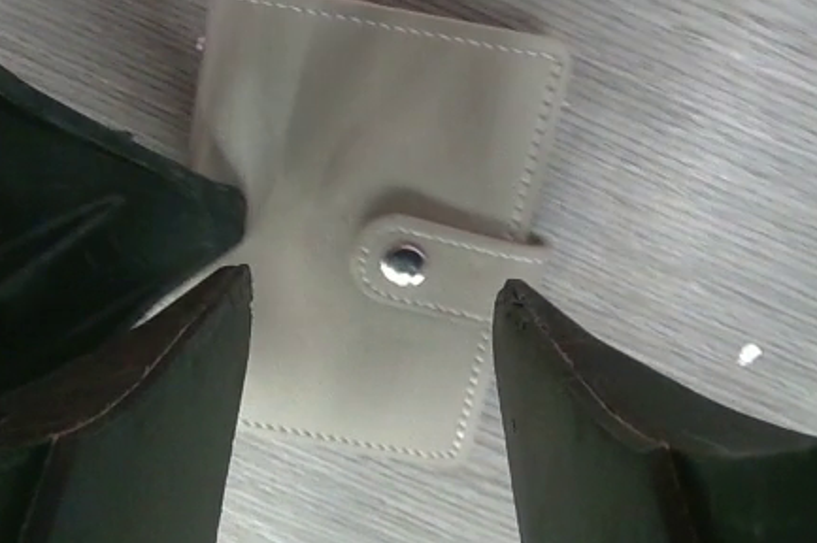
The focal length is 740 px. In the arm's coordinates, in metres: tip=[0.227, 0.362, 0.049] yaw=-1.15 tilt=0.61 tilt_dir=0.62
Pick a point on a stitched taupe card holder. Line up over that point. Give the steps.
Stitched taupe card holder: pixel (382, 136)
Going straight down, the gripper lands at: (387, 244)
Error right in the picture ≈ -0.002 m
Error up in the picture ≈ 0.026 m
Picture right, in the arm's axes = (cos(yaw), sin(yaw)) = (cos(-1.15), sin(-1.15)) = (0.408, -0.913)
Picture up, in the arm's axes = (-sin(yaw), cos(yaw)) = (0.913, 0.408)
Move = error right × picture right + error up × picture up = -0.002 × (0.408, -0.913) + 0.026 × (0.913, 0.408) = (0.023, 0.012) m
New position = tip + move = (0.227, 0.362) + (0.023, 0.012) = (0.250, 0.374) m
Distance to move = √(0.023² + 0.012²) = 0.026 m
Lined up to begin with (within 0.02 m)? 0.026 ≥ 0.02, so no
